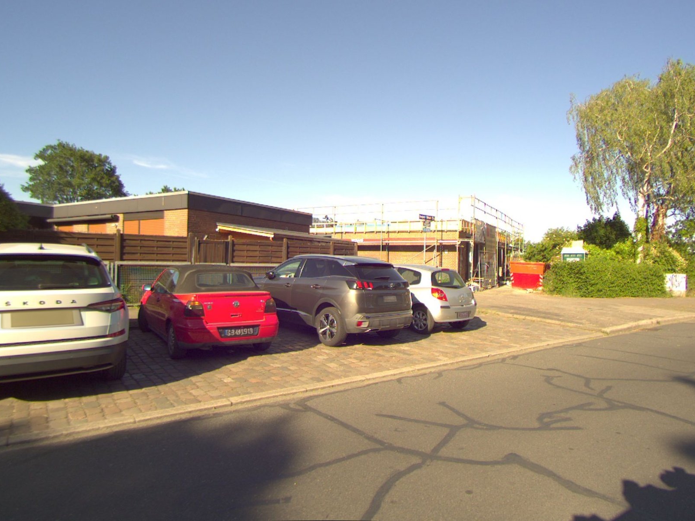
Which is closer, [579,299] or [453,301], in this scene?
[453,301]

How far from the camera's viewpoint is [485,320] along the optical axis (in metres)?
11.6

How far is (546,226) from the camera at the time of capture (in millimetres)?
43984

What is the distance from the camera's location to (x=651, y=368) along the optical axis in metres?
6.64

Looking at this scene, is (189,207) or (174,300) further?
(189,207)

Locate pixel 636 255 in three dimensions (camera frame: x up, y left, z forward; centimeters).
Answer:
(27, -1454, 2225)

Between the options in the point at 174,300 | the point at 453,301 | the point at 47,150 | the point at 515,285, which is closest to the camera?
the point at 174,300

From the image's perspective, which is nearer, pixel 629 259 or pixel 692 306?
pixel 692 306

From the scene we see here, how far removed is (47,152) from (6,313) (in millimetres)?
74114

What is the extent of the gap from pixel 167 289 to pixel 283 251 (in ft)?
23.4

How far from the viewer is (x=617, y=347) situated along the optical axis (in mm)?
8277

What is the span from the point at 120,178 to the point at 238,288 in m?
70.2

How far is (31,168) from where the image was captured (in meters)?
61.2

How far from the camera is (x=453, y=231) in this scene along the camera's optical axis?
892 inches

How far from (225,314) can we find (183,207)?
943 centimetres

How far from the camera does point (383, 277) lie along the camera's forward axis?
794 centimetres

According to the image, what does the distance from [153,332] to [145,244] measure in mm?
4019

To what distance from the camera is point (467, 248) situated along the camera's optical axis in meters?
23.8

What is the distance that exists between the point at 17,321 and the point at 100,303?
765 millimetres

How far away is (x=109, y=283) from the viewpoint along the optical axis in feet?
15.5

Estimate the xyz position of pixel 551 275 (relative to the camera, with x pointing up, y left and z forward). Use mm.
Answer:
(-686, -9494, 20365)

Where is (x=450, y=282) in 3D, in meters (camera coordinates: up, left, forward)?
(-0.48, -2.31, 9.74)

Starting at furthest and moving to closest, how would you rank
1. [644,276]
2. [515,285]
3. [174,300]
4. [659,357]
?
[515,285], [644,276], [659,357], [174,300]
